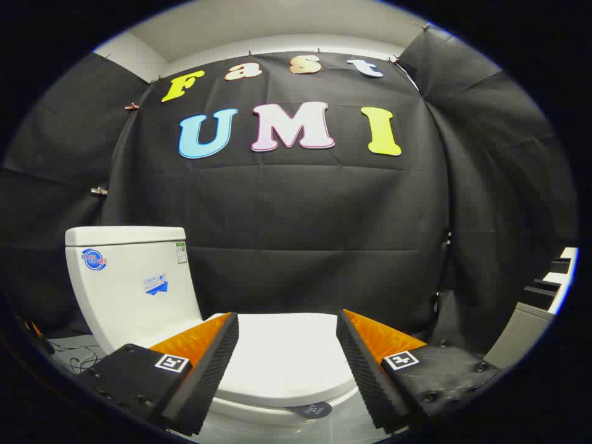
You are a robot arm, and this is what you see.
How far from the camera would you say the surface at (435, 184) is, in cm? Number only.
80.3
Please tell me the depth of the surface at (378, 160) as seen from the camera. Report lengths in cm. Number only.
81.4
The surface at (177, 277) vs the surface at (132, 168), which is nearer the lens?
surface at (177, 277)
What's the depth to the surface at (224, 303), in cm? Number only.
84.6
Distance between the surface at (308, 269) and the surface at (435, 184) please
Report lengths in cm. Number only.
78.9
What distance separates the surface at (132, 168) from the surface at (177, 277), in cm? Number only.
95.9
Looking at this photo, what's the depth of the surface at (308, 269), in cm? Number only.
83.2
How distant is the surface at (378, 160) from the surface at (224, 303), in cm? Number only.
106.9
